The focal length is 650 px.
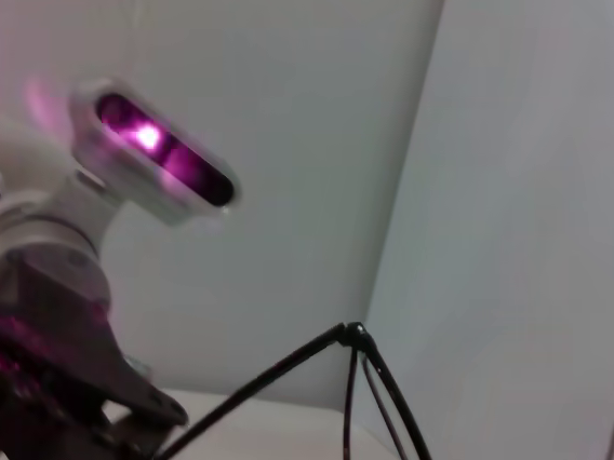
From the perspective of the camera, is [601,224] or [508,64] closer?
[601,224]

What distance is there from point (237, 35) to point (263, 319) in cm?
34.9

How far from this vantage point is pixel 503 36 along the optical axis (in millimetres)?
705

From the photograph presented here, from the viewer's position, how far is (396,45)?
83.2 cm

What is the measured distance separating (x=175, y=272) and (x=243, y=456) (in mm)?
223

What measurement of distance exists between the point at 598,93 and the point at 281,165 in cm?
36.6

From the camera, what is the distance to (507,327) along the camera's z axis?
0.629 meters

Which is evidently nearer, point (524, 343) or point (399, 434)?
point (524, 343)

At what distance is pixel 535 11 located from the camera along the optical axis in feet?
2.194

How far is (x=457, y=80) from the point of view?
76.5 cm

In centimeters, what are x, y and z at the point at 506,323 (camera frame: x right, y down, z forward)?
(19.0, 8.9, 63.2)

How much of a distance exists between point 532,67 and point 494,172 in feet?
0.360

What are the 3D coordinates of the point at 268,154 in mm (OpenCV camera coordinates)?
(-47, -92, 794)

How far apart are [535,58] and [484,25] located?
4.04 inches

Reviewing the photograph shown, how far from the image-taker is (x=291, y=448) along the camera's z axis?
2.370 ft

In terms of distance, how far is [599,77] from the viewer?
58.4cm

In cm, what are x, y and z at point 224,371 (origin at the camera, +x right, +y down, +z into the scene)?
(-10.3, 17.8, 82.2)

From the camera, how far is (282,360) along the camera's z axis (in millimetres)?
844

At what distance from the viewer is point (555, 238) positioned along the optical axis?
0.598 meters

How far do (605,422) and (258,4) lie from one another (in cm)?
55.5

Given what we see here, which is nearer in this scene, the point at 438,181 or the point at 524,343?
the point at 524,343
